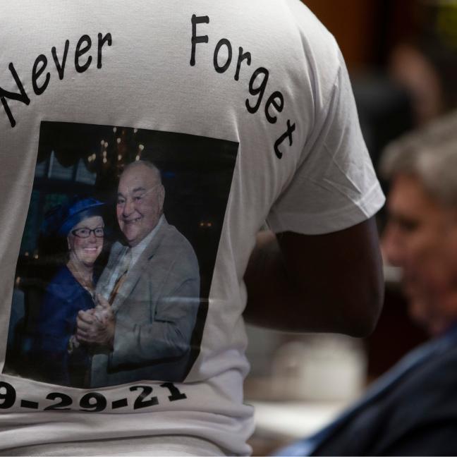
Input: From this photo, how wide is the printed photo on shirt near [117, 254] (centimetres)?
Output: 20.1 centimetres
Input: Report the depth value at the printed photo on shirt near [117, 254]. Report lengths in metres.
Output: 1.577 metres
